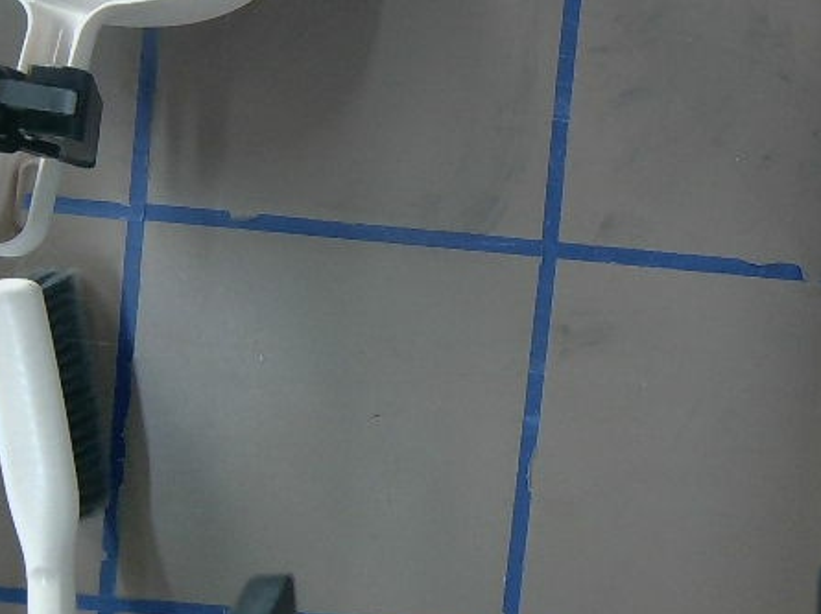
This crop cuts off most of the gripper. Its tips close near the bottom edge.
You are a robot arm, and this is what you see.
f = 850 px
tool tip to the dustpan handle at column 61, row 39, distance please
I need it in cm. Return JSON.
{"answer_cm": 40.6}
